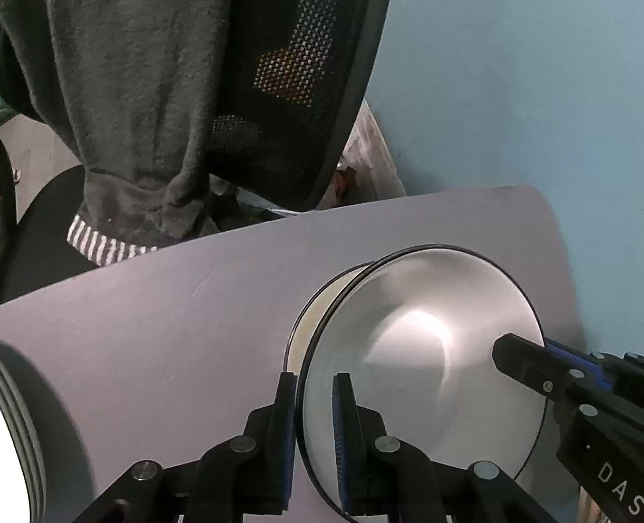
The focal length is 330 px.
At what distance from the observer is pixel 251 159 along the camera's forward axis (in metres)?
0.318

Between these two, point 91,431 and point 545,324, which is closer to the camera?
point 91,431

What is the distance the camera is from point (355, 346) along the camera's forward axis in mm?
136

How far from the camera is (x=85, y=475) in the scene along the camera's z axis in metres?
0.139

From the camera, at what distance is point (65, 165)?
2.497 ft

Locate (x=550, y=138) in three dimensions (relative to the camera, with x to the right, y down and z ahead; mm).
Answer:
(237, -137, 259)

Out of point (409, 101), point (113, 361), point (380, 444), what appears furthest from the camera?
point (409, 101)

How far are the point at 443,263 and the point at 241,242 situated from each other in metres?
0.125

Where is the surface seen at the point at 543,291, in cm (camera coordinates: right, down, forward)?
(20.8, 2.2, 25.2)

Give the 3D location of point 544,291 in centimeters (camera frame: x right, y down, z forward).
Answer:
(21.1, 2.2, 25.2)

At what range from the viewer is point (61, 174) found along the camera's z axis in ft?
1.213

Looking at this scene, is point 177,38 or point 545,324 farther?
point 545,324

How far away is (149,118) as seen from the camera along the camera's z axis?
0.866 ft

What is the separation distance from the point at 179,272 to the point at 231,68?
0.560 feet

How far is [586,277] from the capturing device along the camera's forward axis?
25.4 cm

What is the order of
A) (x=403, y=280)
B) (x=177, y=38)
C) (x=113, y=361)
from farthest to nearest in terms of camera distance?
1. (x=177, y=38)
2. (x=113, y=361)
3. (x=403, y=280)

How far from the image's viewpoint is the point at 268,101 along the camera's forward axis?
240mm

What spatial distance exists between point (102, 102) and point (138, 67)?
2.84 inches

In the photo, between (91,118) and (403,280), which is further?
(91,118)

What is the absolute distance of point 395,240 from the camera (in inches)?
8.80

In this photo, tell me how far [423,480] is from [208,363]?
0.502 feet

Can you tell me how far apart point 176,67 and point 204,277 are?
182mm

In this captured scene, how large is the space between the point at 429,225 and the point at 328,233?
0.261 ft
